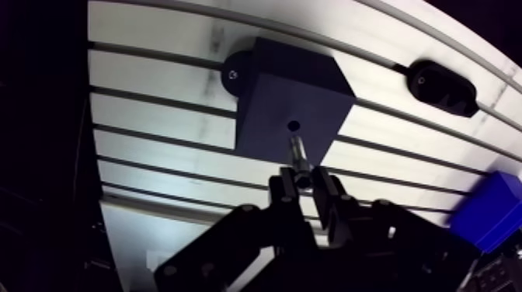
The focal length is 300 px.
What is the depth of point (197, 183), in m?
0.370
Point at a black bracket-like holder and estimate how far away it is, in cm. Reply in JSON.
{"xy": [285, 80], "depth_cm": 19.7}
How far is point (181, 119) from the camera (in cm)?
30.4
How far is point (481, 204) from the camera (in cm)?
38.9
